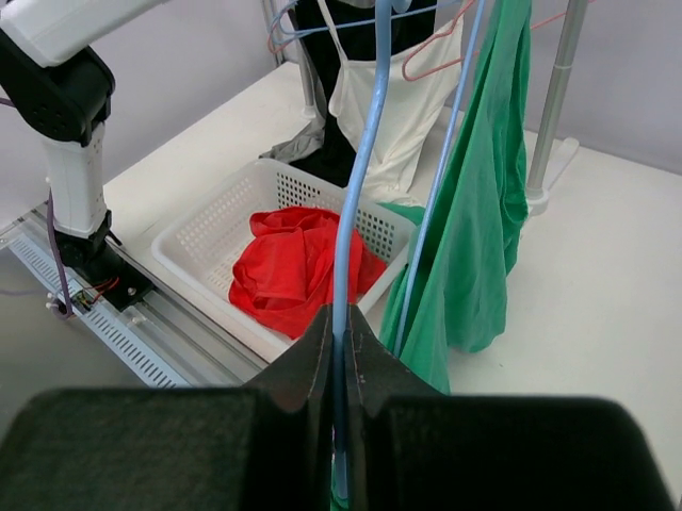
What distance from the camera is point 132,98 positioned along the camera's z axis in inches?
37.22

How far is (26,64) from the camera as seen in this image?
1.310 feet

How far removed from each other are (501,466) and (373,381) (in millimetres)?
48

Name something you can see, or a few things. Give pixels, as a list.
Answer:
- thin light-blue wire hanger (360, 181)

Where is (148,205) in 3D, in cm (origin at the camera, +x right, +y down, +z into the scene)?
(-40.0, -11.3, 85.4)

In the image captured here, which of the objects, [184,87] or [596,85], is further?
[184,87]

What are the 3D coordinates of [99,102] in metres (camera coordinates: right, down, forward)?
(-0.277, -0.181, 0.471)

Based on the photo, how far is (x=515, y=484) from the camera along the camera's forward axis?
29mm

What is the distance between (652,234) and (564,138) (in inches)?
11.04

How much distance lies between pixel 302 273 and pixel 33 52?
1.193 ft

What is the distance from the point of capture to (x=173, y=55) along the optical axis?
0.980 m

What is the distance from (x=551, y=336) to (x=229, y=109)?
2.958 feet

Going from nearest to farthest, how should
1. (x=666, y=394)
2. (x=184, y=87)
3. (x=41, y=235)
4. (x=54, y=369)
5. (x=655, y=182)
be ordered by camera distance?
(x=666, y=394)
(x=54, y=369)
(x=655, y=182)
(x=41, y=235)
(x=184, y=87)

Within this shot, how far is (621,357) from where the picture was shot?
0.558 metres

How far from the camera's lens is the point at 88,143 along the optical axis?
1.614ft

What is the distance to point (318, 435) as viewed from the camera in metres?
0.053

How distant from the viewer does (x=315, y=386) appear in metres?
0.074

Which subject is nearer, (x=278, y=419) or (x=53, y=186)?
(x=278, y=419)
